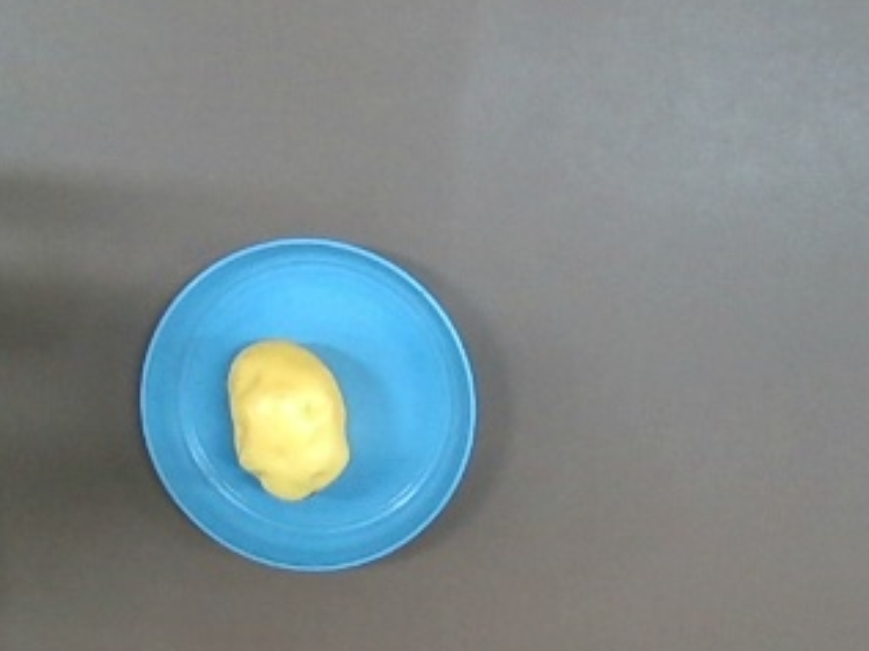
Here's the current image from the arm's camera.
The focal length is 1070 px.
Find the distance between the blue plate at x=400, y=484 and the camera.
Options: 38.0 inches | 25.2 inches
25.2 inches
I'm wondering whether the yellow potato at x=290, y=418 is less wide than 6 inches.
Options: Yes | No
Yes
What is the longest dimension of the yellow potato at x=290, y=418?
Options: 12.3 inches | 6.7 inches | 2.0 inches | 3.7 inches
3.7 inches
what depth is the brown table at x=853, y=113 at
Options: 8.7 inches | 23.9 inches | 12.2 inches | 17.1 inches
23.9 inches
